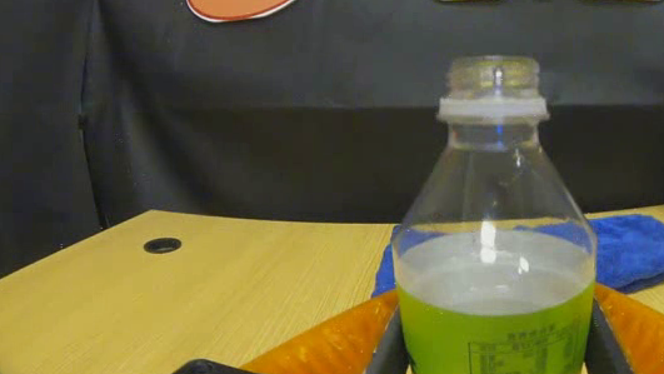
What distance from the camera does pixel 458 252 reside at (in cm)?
9.4

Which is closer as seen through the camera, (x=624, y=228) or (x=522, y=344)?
(x=522, y=344)

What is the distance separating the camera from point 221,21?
560mm

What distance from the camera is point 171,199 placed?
26.51 inches

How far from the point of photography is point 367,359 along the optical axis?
4.20 inches

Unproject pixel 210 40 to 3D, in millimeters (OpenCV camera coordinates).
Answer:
(-206, -237, 570)

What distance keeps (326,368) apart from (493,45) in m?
0.455

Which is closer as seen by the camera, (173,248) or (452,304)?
(452,304)

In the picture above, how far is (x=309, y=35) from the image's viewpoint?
51.4cm

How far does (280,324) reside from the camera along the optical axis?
0.308 metres

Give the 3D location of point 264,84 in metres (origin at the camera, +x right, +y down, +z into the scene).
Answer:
(-0.102, -0.155, 0.547)

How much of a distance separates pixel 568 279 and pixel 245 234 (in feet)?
1.593

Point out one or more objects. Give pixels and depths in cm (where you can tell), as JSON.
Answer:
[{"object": "water bottle", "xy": [494, 273]}, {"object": "tabletop", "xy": [193, 285], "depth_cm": 37.9}]

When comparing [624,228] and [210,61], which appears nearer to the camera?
[624,228]

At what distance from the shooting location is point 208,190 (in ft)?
2.088

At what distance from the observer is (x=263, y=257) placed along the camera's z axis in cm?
45.3

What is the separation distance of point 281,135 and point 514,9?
36.3cm

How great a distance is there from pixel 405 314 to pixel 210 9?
2.013ft
